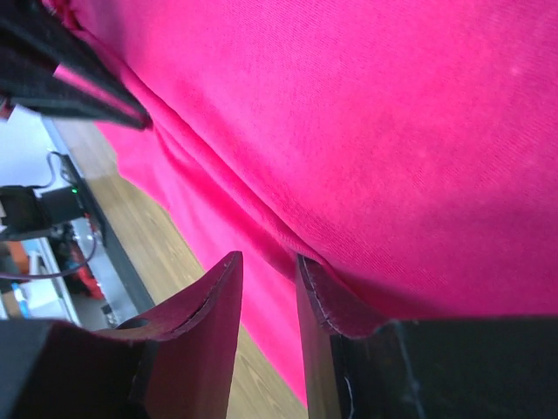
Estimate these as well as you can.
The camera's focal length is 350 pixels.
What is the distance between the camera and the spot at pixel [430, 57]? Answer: Around 0.09 m.
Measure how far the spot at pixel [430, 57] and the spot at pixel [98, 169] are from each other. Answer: Around 0.45 m.
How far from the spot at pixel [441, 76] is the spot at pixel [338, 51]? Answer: Around 0.03 m.
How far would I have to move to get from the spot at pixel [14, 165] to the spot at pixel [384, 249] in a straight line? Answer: Around 0.93 m.
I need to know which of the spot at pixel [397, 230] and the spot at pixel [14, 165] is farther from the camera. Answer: The spot at pixel [14, 165].
